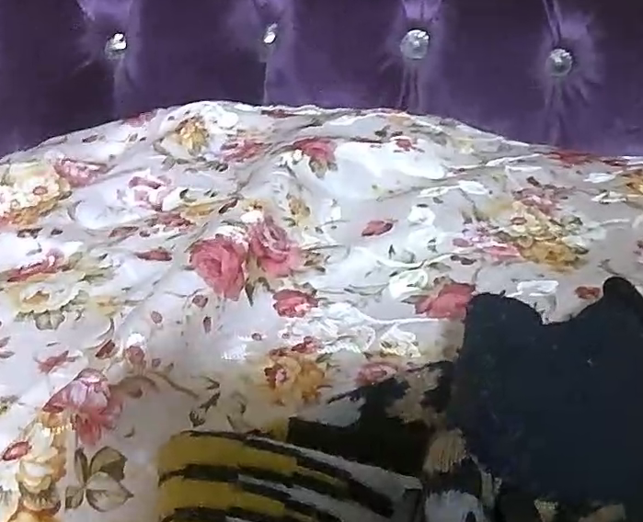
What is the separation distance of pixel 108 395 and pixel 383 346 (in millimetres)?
87

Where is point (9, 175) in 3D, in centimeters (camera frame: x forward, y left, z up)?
(31.4, 15.6, 4.6)

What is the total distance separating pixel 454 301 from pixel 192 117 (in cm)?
19.9

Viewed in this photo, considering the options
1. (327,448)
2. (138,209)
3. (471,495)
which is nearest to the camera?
(471,495)

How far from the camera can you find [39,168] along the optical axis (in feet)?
1.058

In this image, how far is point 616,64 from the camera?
1.270ft

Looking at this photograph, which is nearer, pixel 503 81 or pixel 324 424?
pixel 324 424

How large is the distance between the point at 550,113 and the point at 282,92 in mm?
167

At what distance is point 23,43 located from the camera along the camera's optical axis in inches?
15.54

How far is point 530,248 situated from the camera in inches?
10.69

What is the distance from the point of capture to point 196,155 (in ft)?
1.125

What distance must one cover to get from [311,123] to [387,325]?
0.171 metres

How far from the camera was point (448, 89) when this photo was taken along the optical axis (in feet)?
1.357

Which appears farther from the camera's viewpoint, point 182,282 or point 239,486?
point 182,282

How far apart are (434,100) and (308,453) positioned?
31.3cm

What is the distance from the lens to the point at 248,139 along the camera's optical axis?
1.188 feet

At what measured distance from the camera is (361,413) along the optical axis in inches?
6.69

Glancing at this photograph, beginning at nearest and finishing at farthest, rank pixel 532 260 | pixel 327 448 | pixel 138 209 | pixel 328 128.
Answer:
pixel 327 448 < pixel 532 260 < pixel 138 209 < pixel 328 128

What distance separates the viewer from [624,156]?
0.377 metres

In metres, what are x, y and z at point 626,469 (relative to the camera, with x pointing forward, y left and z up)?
(0.132, -0.065, -0.044)

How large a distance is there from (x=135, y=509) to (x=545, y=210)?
22.1 cm

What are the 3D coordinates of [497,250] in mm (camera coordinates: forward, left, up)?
(268, -69, 5)

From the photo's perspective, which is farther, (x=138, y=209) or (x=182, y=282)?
(x=138, y=209)
